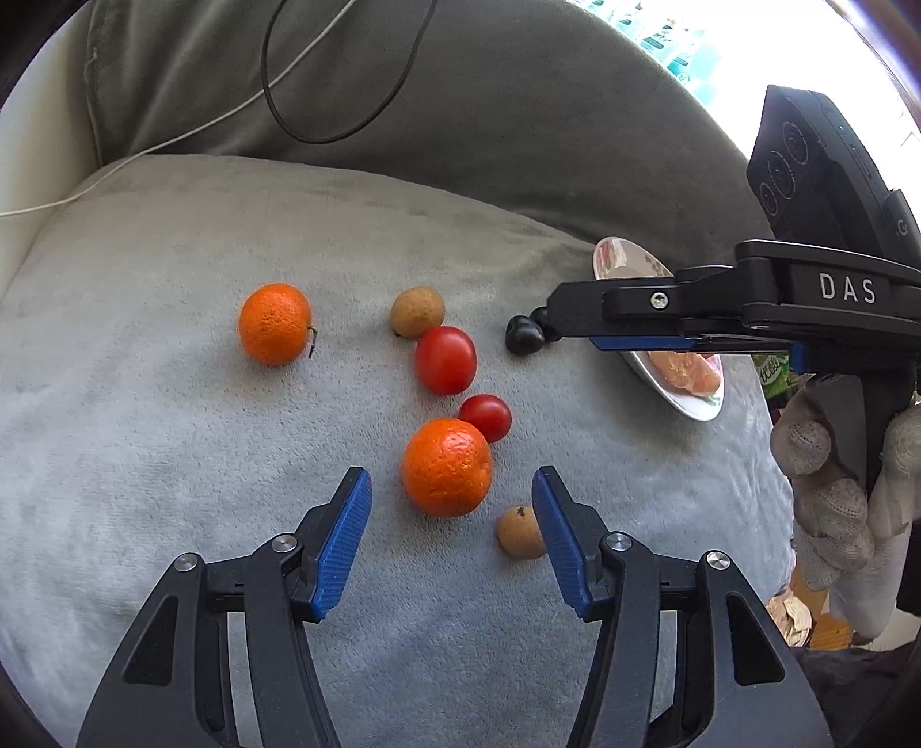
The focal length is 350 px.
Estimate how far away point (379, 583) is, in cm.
12.9
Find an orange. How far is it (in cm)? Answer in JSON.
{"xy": [446, 458], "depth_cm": 13.0}
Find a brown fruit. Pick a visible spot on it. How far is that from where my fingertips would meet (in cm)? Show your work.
Where the fingertips would meet: pixel (452, 474), depth ≈ 13.1 cm
Brown fruit: pixel (417, 310), depth ≈ 17.0 cm
Forward = object depth − fingertip depth = 17.0 − 13.1 = 3.9 cm
Right of the fingertips ≈ -1.7 cm
Down from the fingertips ≈ -7.0 cm
Total distance = √(forward² + right² + down²) = √(3.9² + (-1.7)² + (-7.0)²) = 8.2 cm
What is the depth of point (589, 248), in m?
0.307
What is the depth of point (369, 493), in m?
0.116
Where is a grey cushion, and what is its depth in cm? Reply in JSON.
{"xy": [187, 422], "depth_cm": 12.2}
